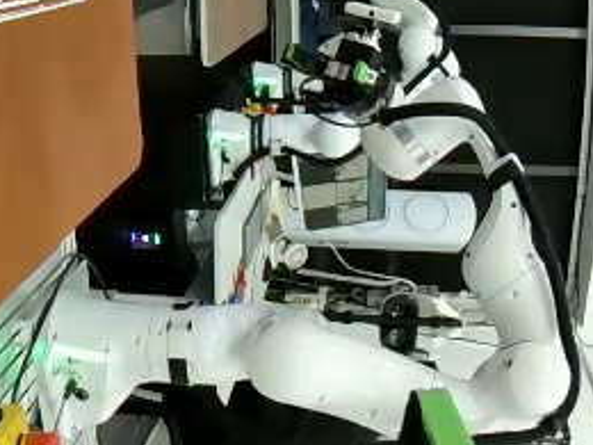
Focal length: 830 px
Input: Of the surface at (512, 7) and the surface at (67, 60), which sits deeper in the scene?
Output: surface at (512, 7)
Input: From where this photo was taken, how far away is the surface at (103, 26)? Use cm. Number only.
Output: 104.9
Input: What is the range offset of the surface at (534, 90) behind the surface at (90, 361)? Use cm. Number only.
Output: 229.7
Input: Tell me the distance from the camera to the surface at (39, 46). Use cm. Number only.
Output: 83.5
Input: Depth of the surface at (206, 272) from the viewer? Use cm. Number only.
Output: 198.2
